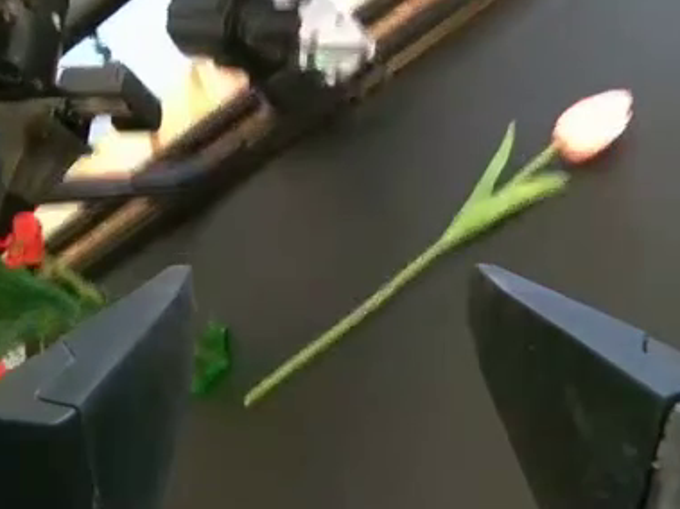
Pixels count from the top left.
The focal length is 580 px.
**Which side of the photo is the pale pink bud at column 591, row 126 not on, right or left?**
Left

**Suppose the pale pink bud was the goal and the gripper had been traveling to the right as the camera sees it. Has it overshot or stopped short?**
Stopped short

